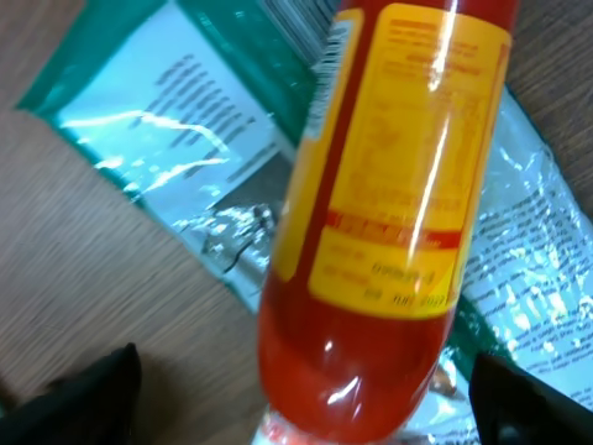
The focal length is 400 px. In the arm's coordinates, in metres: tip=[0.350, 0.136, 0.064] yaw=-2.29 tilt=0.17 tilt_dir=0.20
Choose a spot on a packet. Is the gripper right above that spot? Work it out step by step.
Packet: pixel (554, 310)
Where the gripper would land: (308, 346)
Offset right in the picture ~ 0.085 m
Offset up in the picture ~ -0.015 m, ignoring height (the point only appears above the landing spot because of the viewpoint)
Picture right, in the arm's axes = (cos(yaw), sin(yaw)) = (cos(-2.29), sin(-2.29)) = (-0.659, -0.752)
Picture up, in the arm's axes = (-sin(yaw), cos(yaw)) = (0.752, -0.659)
Move = offset right * picture right + offset up * picture up = 0.085 * (-0.659, -0.752) + (-0.015) * (0.752, -0.659) = (-0.067, -0.054) m
Goal = tip + move = (0.350, 0.136) + (-0.067, -0.054) = (0.283, 0.082) m
Length of the move = sqrt((-0.067)**2 + (-0.054)**2) = 0.086 m
Lined up (within 0.02 m)? 0.086 >= 0.02, so no
